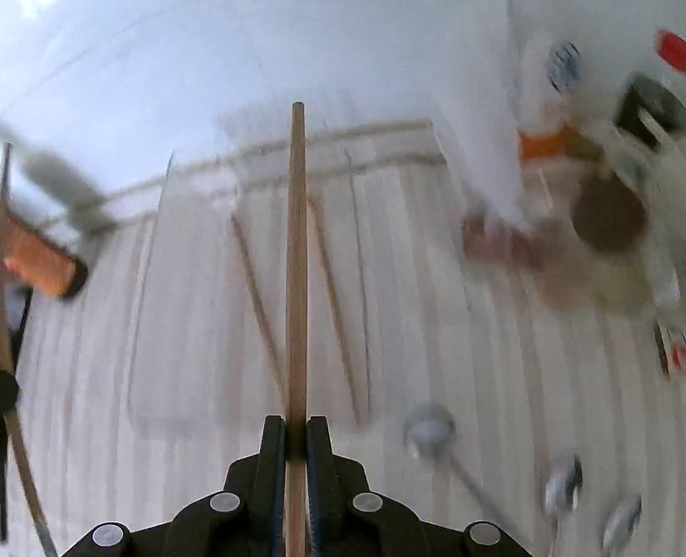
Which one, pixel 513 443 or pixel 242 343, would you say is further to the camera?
pixel 242 343

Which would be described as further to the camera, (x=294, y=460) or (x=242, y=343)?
(x=242, y=343)

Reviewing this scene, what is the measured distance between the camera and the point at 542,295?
0.300m

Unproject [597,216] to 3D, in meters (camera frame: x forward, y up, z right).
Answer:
(0.209, 0.046, 0.169)

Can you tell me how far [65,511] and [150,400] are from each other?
0.184 metres

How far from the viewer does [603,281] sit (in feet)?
0.931

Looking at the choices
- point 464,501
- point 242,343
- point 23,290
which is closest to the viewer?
point 464,501

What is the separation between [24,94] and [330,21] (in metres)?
0.293

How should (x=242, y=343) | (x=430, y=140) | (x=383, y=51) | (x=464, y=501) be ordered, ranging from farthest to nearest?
(x=430, y=140), (x=242, y=343), (x=383, y=51), (x=464, y=501)

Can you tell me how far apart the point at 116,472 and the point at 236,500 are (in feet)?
1.084

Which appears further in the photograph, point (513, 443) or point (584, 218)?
point (513, 443)

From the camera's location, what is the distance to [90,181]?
376 millimetres

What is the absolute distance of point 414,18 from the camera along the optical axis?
0.818ft

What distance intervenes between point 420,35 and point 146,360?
0.396 meters

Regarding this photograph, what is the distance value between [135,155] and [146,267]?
0.130 m

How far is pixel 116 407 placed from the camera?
1.058 feet

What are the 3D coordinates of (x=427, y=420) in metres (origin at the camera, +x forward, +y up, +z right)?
(0.273, -0.106, 0.067)

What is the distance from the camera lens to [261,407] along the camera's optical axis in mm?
300

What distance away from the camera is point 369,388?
0.292 m

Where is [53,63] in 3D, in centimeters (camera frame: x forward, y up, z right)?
(22.5, 20.9, -24.4)

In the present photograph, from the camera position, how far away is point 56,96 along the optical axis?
0.846ft

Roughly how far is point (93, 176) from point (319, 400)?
362mm

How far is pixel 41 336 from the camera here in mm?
386
